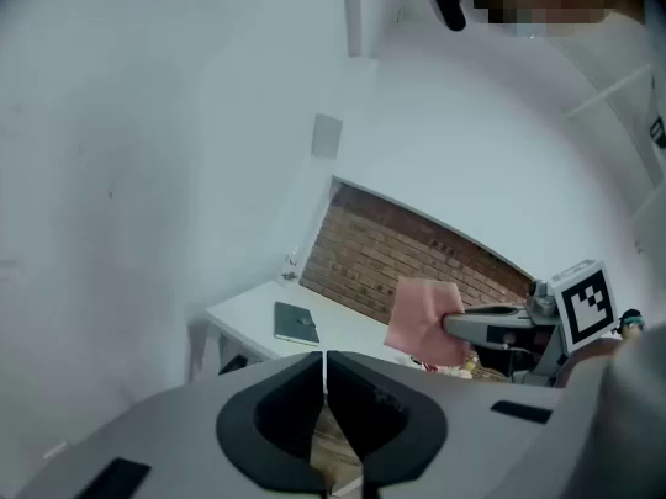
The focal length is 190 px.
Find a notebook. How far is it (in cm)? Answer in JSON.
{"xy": [296, 324], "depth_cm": 59.1}
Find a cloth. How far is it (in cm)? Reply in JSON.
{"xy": [423, 319], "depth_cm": 21.1}
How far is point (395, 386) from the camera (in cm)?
6.4
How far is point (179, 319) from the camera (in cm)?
48.6
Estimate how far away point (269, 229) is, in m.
0.88
